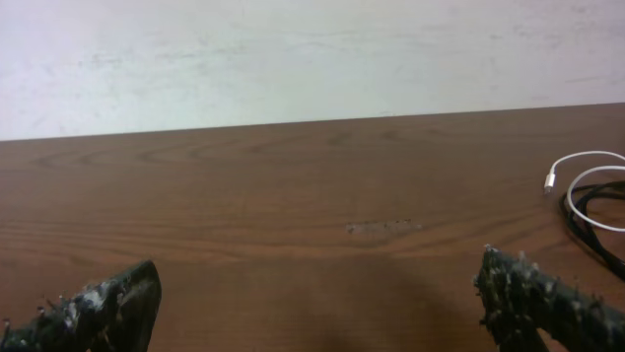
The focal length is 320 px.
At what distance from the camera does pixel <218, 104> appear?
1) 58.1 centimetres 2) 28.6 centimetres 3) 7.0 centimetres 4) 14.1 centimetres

1

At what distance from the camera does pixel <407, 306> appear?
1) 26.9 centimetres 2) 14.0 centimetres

1

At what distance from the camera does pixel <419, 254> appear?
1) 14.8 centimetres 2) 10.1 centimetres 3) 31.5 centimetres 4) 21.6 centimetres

3

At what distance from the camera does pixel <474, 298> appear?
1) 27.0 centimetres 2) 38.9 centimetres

1

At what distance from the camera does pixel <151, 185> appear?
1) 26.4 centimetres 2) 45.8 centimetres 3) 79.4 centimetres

2

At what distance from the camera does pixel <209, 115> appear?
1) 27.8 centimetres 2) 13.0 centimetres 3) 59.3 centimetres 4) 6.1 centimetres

3

